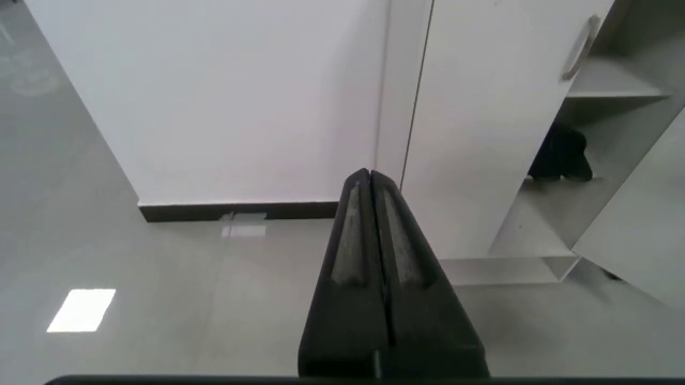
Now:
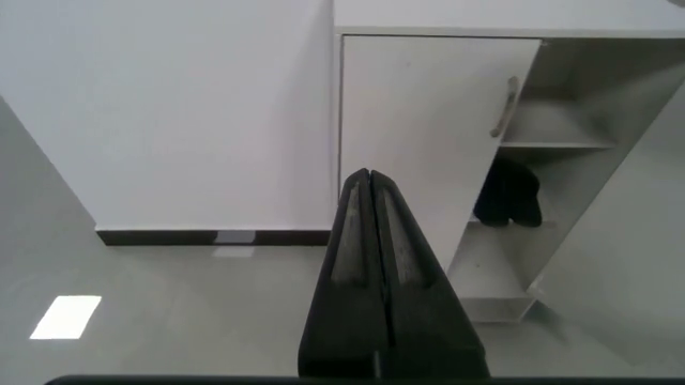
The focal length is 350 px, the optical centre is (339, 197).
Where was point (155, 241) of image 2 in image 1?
[197, 216]
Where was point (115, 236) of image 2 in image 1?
[156, 212]
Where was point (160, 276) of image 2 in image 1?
[204, 249]
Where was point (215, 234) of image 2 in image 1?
[258, 208]
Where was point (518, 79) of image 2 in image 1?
[598, 20]
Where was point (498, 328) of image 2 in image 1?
[541, 289]
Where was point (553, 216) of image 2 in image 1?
[602, 172]
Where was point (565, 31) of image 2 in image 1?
out of view
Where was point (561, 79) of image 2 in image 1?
[608, 38]
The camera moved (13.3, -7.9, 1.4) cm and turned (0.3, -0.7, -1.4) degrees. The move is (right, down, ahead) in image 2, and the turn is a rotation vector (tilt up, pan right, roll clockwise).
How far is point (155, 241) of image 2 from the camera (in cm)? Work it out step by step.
Same point in image 1: (197, 216)
Lens distortion: small
With the camera's turn undone = (197, 216) rotated by (-0.3, 0.7, 1.4) degrees = (201, 214)
Disparity in x = 201 - 155 = 46 px
Pixels from centre = 201 - 339 = -138 px
Depth = (focal length * move right - pixels from centre * move ahead) / disparity = (350 * 13.3 - (-138) * 1.4) / 46 = (4655 - (-193.2)) / 46 = 4848.2 / 46 = 105.4 cm
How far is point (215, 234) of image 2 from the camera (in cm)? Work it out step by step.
Same point in image 1: (258, 208)
Lens distortion: small
With the camera's turn undone = (258, 208) rotated by (-0.3, 0.7, 1.4) degrees = (262, 208)
Disparity in x = 262 - 215 = 47 px
Pixels from centre = 262 - 339 = -77 px
Depth = (focal length * move right - pixels from centre * move ahead) / disparity = (350 * 13.3 - (-77) * 1.4) / 47 = (4655 - (-107.8)) / 47 = 4762.8 / 47 = 101.3 cm
